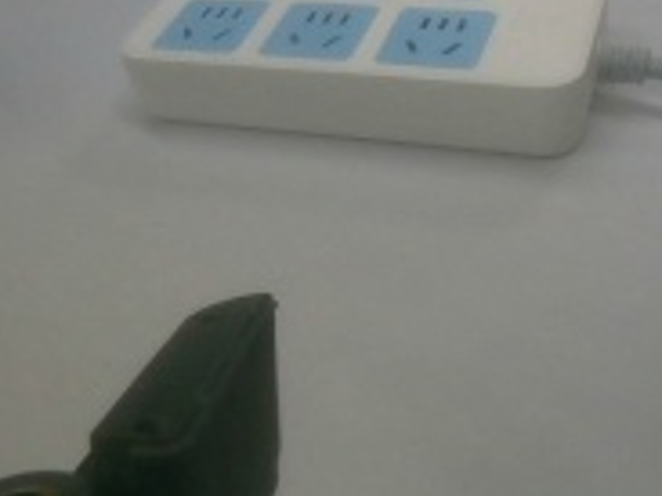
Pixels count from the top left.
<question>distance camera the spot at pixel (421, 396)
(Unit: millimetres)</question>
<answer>204 millimetres</answer>
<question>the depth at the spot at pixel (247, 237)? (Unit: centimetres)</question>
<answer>25.9 centimetres</answer>
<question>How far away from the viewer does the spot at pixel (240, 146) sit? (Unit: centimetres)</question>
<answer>29.2 centimetres</answer>
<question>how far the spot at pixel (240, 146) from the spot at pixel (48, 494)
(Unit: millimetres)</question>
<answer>231 millimetres</answer>
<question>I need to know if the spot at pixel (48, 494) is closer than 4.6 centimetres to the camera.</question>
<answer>no</answer>
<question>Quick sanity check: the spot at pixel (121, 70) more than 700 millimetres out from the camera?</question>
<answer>no</answer>
